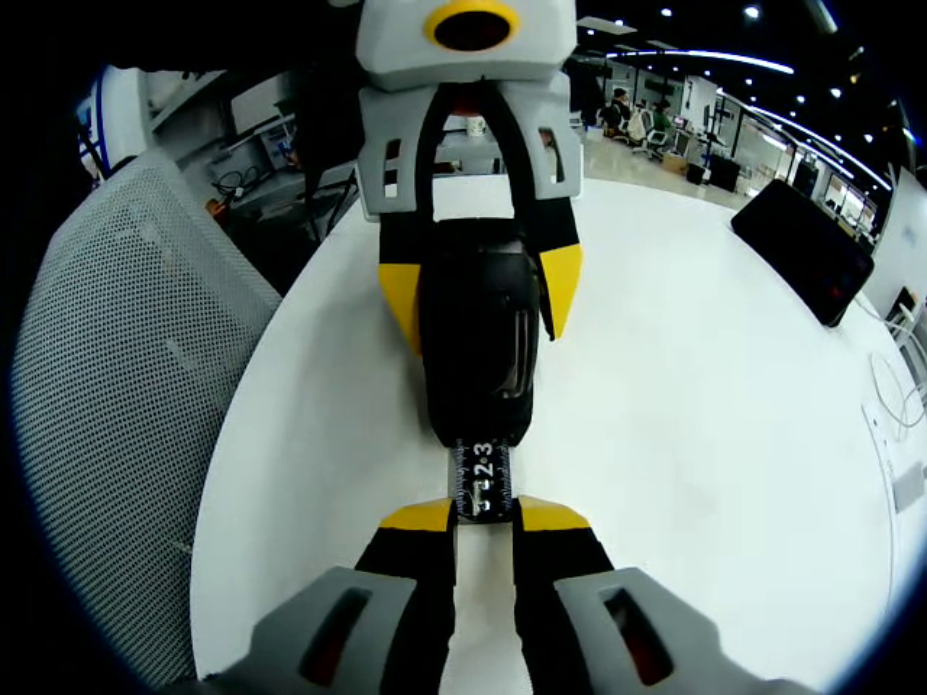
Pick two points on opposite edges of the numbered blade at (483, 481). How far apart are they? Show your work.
Physical size ≈ 2.2 cm
Edge pixels: (456, 481), (510, 481)
Size in the image = 510 − 456 = 54 px
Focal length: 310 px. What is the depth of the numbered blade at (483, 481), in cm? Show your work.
Distance = focal length × physical size / size in the image = 310 × 2.2 / 54 = 12.6 cm
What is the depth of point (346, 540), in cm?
11.3
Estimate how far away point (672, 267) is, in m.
0.24
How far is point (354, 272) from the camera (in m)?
0.25
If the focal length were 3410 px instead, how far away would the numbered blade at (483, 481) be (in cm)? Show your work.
Distance = focal length × physical size / size in the image = 3410 × 2.2 / 54 = 138.9 cm
